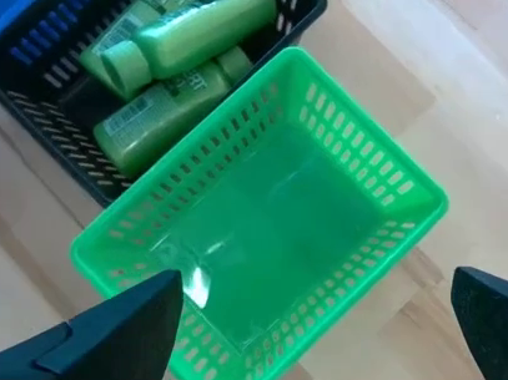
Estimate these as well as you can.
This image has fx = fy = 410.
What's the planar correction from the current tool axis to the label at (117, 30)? 0.107 m to the left, then 0.078 m up
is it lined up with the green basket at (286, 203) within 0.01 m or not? no
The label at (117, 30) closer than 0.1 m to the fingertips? no
